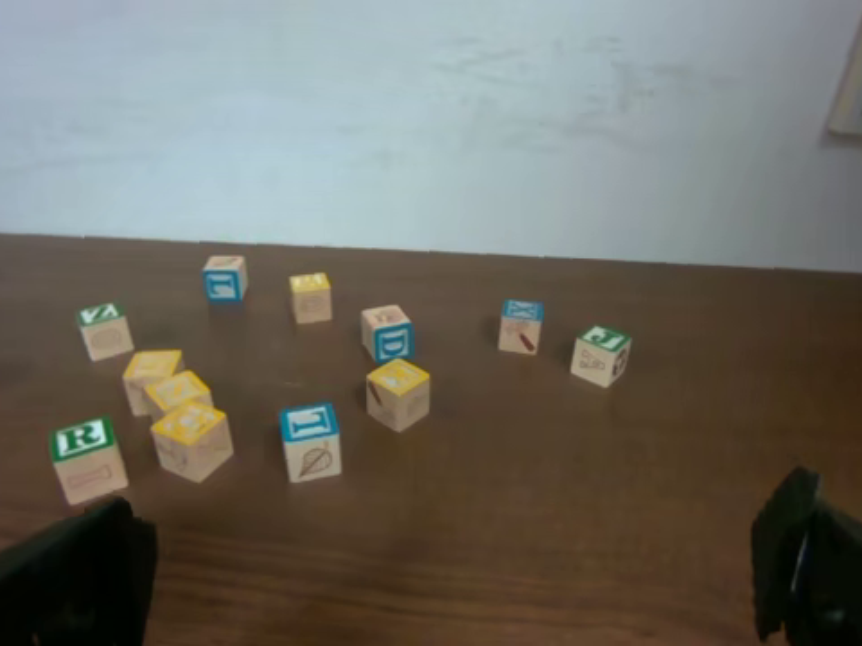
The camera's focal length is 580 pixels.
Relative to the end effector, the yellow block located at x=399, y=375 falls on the left.
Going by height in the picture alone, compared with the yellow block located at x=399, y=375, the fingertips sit lower.
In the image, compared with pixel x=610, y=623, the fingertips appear higher.
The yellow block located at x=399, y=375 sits 37.4 centimeters from the camera.
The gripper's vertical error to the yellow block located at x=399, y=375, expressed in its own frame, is 11.6 centimeters down.
